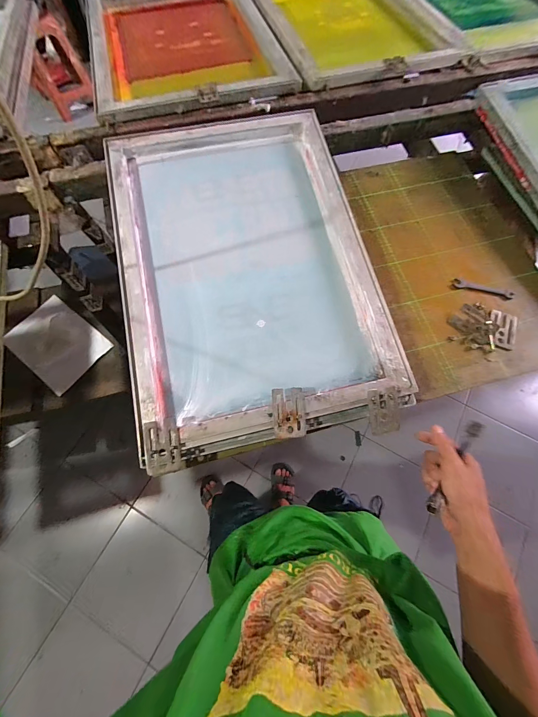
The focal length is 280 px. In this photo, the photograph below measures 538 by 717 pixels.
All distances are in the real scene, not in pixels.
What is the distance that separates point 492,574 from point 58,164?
1229 mm

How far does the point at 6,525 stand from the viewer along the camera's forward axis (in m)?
1.353

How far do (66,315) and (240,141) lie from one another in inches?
44.31

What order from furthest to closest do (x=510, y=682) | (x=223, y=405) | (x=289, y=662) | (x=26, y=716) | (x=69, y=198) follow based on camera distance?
(x=26, y=716), (x=69, y=198), (x=223, y=405), (x=510, y=682), (x=289, y=662)

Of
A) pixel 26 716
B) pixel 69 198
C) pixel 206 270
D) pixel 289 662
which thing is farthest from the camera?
pixel 26 716

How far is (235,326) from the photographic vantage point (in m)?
0.541

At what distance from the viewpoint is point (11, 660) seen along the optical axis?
4.052 ft

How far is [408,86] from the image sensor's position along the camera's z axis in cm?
90.2

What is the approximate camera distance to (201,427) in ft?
1.513

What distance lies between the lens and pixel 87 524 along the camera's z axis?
1.382 meters

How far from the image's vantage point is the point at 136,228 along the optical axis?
588 millimetres

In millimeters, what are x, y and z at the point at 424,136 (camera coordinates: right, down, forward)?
(468, -670, 853)

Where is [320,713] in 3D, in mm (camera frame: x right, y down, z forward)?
(35, 242, 193)

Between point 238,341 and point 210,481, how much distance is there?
1078 millimetres

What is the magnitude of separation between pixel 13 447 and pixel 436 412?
7.355ft

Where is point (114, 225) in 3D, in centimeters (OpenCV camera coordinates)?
(-31.2, -26.9, 57.2)

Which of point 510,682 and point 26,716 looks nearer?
point 510,682

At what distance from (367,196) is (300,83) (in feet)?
1.340

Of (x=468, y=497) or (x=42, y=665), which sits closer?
(x=468, y=497)

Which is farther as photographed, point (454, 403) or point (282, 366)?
point (454, 403)

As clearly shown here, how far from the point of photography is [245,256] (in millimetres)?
583

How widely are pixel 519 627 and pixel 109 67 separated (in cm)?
151.3

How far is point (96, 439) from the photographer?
1515 millimetres
